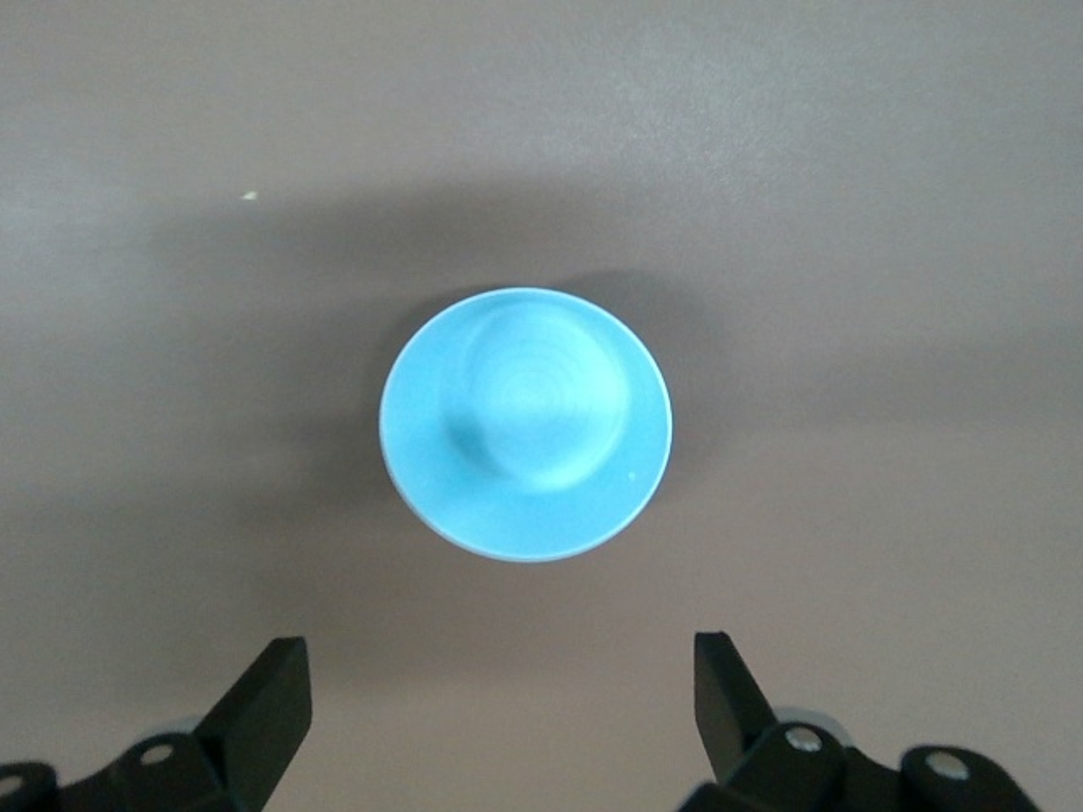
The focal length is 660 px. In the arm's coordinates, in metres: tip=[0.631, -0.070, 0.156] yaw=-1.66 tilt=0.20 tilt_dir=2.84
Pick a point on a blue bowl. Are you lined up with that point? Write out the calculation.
Blue bowl: at (528, 418)
Spot straight below the gripper: (533, 429)
Offset right in the picture ≈ -0.002 m
Offset up in the picture ≈ 0.005 m
Picture right, in the arm's axes = (cos(yaw), sin(yaw)) = (cos(-1.66), sin(-1.66)) = (-0.089, -0.996)
Picture up, in the arm's axes = (-sin(yaw), cos(yaw)) = (0.996, -0.089)
Move = offset right × picture right + offset up × picture up = -0.002 × (-0.089, -0.996) + 0.005 × (0.996, -0.089) = (0.005, 0.002) m
Goal = tip + move = (0.631, -0.070) + (0.005, 0.002) = (0.636, -0.068) m
Length of the move = √(0.005² + 0.002²) = 0.005 m
Lined up (within 0.02 m)? 0.005 < 0.02, so yes
